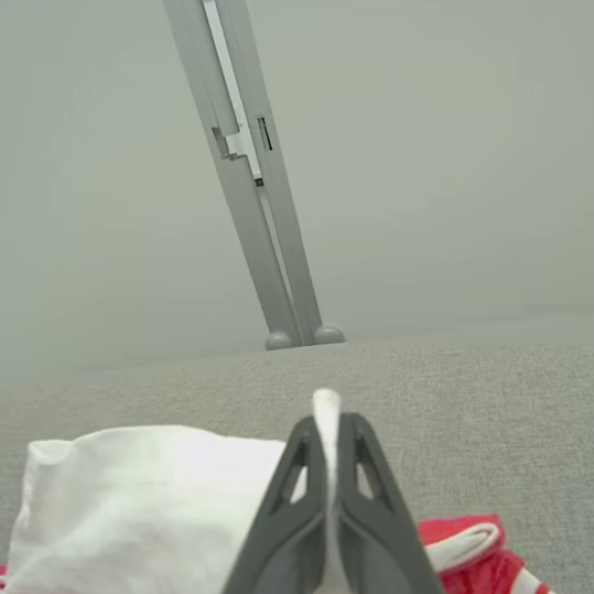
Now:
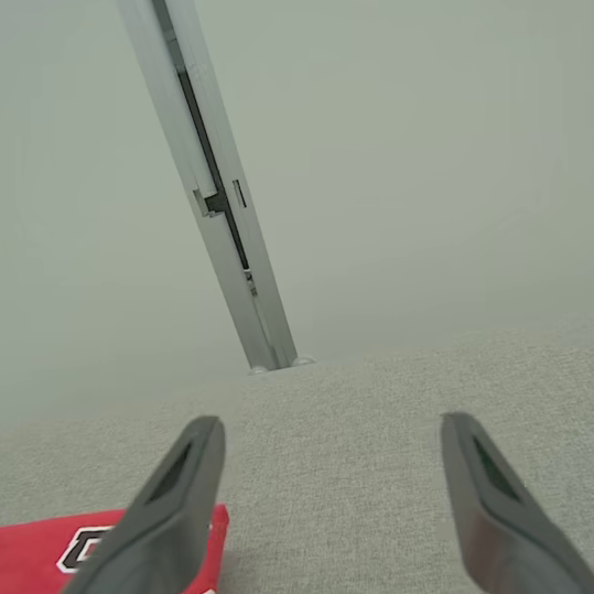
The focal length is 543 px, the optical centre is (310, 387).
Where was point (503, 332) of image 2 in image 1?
[562, 328]
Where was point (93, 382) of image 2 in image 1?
[101, 336]
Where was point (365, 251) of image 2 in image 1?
[405, 209]
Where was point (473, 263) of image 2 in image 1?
[531, 231]
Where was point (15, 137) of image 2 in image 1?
[16, 57]
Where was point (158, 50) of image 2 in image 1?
out of view
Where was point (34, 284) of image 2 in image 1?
[39, 226]
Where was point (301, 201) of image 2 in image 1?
[334, 145]
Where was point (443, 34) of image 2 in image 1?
out of view
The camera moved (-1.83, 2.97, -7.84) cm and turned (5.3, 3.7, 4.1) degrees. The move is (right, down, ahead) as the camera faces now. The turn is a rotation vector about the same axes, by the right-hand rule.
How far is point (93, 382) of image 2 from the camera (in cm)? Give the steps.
In image 1: (101, 336)
Lens distortion: small
With the camera's turn undone = (101, 336) rotated by (-5.3, -3.7, -4.1) degrees = (59, 402)
Shift in x = 59 − 93 = -34 px
Pixels from centre = 59 − 310 = -251 px
Depth = (focal length × move right − pixels from centre × move ahead) / shift = (543 × (-1.83) − (-251) × (-7.84)) / (-34) = (-993.69 − 1967.84) / (-34) = -2961.53 / (-34) = 87.1 cm
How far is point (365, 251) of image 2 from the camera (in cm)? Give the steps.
In image 1: (405, 209)
Lens distortion: small
With the camera's turn undone = (405, 209) rotated by (-5.3, -3.7, -4.1) degrees = (357, 260)
Shift in y = 260 − 251 = 9 px, too small to triangulate
Estimated depth ≈ 72.9 cm
